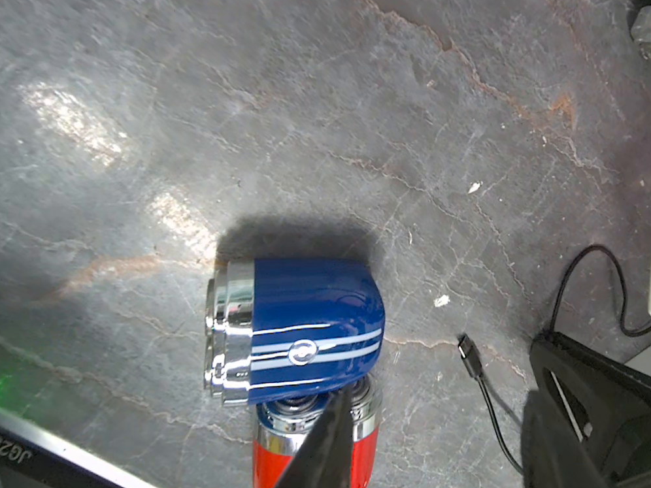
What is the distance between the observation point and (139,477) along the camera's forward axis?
24.0 cm

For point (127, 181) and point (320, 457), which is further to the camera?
point (127, 181)

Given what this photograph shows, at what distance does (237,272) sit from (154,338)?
0.05 metres

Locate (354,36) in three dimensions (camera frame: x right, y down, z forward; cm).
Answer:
(1.2, -7.7, 16.7)

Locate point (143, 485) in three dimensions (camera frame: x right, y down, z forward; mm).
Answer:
(-77, 100, 243)

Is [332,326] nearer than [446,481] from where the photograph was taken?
Yes

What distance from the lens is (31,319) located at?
0.661 ft

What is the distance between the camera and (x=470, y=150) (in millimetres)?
193

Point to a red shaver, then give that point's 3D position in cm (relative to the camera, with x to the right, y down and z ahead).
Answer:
[364,453], at (2.2, 9.0, 22.1)

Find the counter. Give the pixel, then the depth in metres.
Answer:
(139,1), 0.157 metres

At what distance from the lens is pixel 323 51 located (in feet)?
0.55

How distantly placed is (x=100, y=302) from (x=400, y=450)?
0.17 metres

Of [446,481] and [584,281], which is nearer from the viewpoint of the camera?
[584,281]

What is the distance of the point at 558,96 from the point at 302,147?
0.12 meters

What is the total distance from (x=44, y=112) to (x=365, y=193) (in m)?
0.12

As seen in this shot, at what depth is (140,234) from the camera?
0.19m

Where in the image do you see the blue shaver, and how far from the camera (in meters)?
(295, 331), 0.183 meters

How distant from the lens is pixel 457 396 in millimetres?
255

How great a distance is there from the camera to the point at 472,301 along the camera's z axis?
22.9cm

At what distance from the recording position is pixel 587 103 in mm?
188
